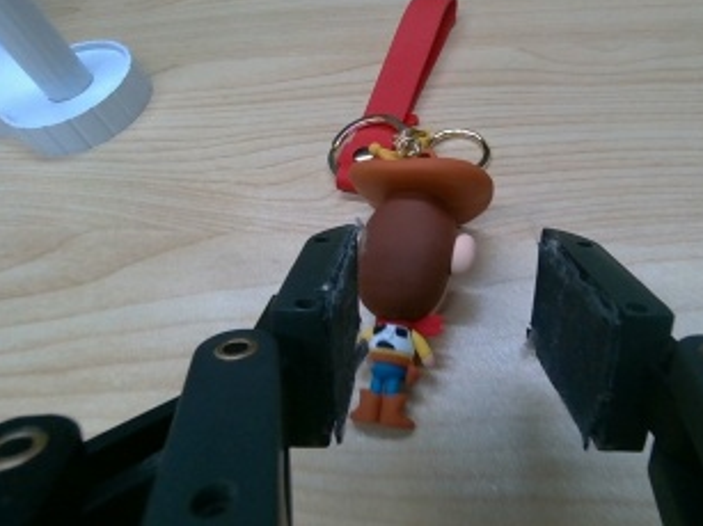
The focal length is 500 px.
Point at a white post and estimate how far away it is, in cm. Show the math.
Pixel: (62, 62)
Edge pixels: (2, 44), (40, 11)
Apparent size = √((40 - 2)² + (44 - 11)²) = 50 px
True size ≈ 1.9 cm
Depth = focal length × true size / apparent size = 500 × 1.9 / 50 = 19.0 cm
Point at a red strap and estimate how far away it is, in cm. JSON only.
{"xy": [427, 21], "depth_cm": 20.1}
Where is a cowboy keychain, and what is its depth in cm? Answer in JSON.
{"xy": [427, 190], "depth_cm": 12.4}
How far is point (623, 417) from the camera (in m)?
0.076
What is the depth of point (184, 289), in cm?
15.9
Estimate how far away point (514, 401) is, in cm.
12.7
